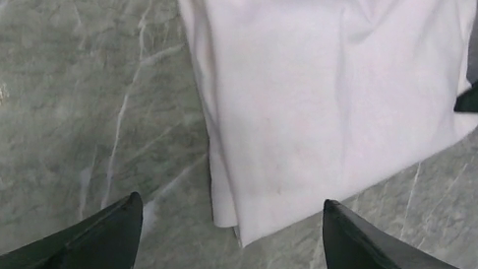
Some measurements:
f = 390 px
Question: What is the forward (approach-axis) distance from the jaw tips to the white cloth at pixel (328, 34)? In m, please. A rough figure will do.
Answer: 0.15 m

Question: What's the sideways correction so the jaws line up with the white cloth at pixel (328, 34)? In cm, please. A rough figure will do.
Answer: right 6 cm

